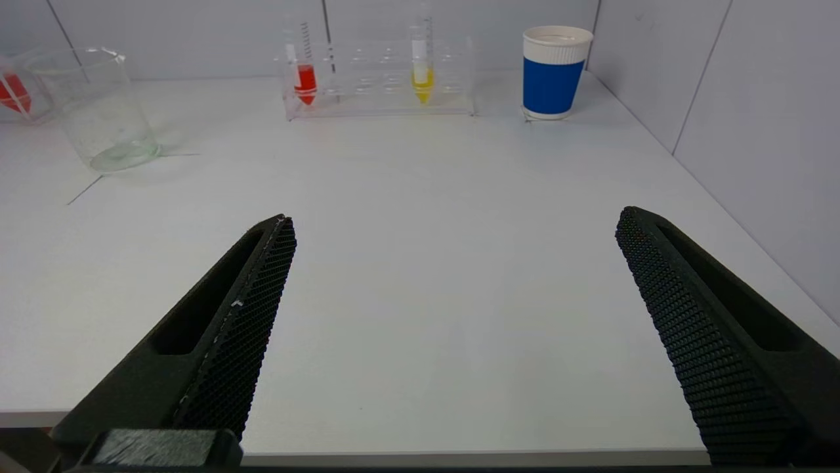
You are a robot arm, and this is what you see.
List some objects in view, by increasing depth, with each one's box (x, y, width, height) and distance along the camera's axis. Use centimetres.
- clear glass beaker: [26, 48, 134, 125], 41.9 cm
- blue paper cup: [523, 26, 70, 94], 46.2 cm
- test tube: [410, 0, 24, 104], 48.5 cm
- test tube: [285, 18, 32, 87], 49.0 cm
- red object: [295, 64, 22, 41], 52.9 cm
- clear test tube rack: [276, 7, 199, 114], 58.1 cm

